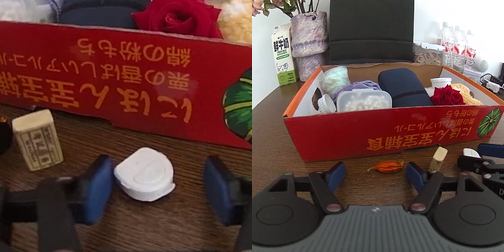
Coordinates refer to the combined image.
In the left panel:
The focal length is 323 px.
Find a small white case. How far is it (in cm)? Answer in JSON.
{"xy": [145, 176], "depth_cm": 15.8}
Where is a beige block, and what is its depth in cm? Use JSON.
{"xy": [38, 141], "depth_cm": 16.4}
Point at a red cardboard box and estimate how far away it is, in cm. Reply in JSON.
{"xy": [71, 78], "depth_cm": 18.4}
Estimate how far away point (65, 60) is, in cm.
17.6
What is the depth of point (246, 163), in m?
0.179
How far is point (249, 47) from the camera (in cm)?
14.5
